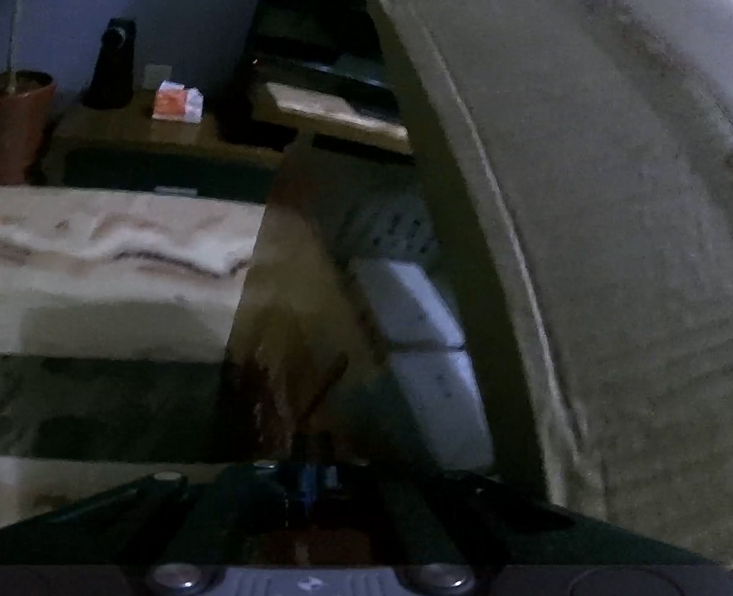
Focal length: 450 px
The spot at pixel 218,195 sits 111.2 centimetres from the camera.
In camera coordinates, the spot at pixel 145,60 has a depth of 112.1 centimetres.
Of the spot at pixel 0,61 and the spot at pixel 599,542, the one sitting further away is the spot at pixel 0,61.
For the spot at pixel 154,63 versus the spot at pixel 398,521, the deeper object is the spot at pixel 154,63.
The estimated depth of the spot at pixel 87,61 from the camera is 103.5 centimetres.
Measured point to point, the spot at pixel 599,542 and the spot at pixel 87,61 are 151.0 centimetres apart.
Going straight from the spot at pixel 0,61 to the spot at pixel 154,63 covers 50.3 centimetres.
